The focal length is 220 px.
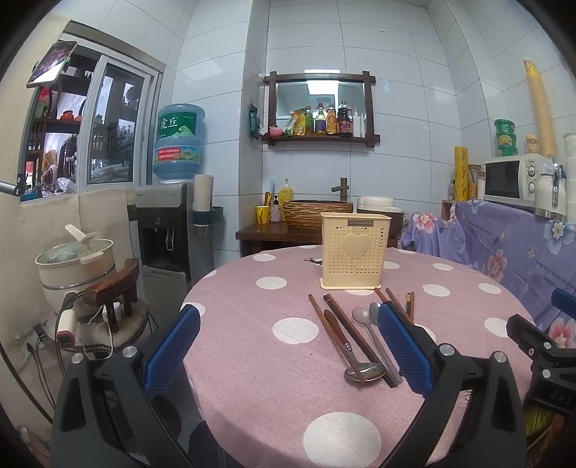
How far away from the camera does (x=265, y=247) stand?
1.14m

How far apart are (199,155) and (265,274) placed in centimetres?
80.4

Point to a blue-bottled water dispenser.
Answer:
(169, 216)

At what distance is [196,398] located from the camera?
176 millimetres

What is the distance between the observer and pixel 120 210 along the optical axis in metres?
0.83

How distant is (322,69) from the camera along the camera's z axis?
1.21 meters

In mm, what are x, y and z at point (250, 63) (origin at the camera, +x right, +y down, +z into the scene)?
(-234, -1084, 1010)

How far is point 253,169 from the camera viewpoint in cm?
129.6

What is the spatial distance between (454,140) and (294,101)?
120.4 cm

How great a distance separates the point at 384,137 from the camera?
1264 millimetres

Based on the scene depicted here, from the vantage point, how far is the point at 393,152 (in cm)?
127.6

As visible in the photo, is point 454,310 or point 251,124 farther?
point 251,124

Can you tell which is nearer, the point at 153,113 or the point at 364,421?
the point at 364,421

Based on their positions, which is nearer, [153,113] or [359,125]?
[153,113]

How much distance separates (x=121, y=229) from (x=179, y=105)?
0.67 meters

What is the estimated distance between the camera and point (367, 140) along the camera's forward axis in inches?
48.82

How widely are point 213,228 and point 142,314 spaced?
2.389 feet

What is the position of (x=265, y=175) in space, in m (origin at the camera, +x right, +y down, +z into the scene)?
(-0.159, -0.452, 1.462)
